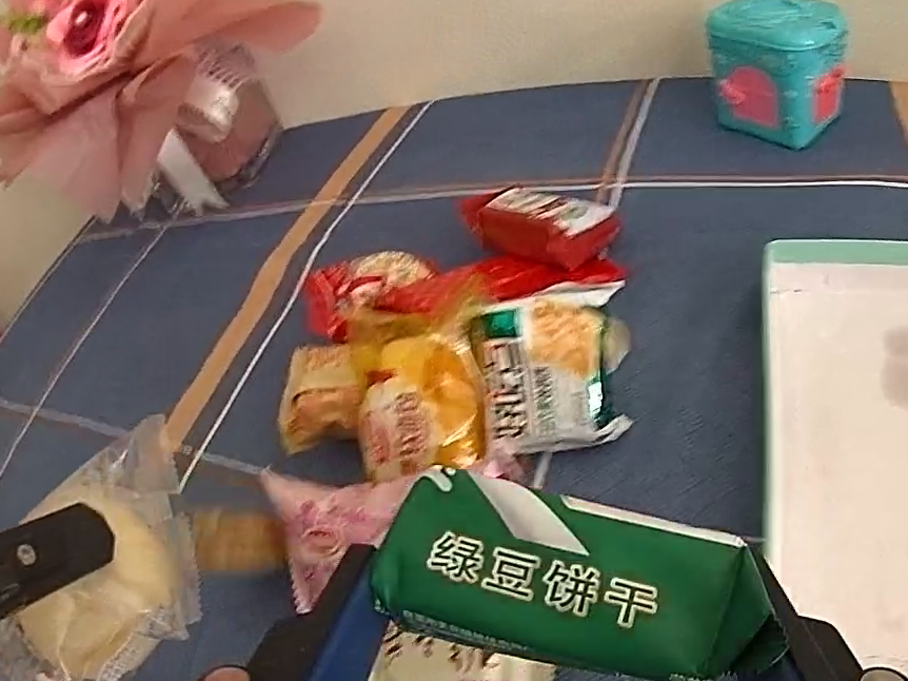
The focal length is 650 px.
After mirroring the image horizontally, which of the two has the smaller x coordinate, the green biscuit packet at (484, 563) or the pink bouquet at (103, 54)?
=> the green biscuit packet
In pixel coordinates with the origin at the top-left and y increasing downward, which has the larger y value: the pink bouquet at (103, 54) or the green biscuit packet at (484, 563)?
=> the green biscuit packet
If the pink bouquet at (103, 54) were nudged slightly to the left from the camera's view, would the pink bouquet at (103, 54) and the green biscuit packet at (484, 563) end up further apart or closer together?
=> further apart
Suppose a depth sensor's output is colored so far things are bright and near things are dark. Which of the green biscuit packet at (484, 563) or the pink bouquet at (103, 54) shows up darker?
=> the green biscuit packet
